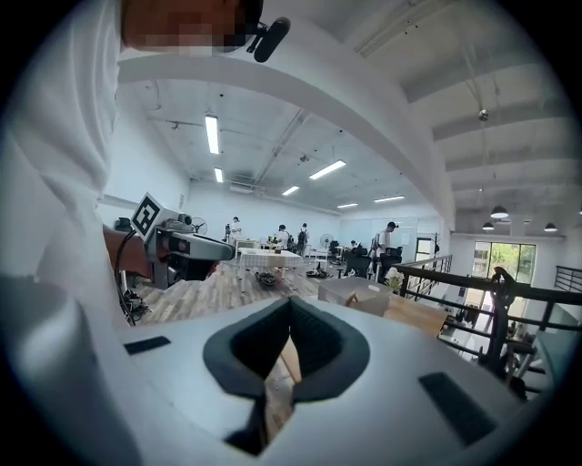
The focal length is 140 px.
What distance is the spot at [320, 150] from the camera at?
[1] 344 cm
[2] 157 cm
1
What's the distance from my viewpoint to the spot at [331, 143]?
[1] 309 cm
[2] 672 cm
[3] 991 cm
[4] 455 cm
1
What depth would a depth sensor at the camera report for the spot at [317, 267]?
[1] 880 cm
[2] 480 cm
2
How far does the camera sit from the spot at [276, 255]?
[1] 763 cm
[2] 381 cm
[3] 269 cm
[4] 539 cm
3
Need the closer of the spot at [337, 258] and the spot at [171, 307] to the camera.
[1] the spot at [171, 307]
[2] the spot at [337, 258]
1
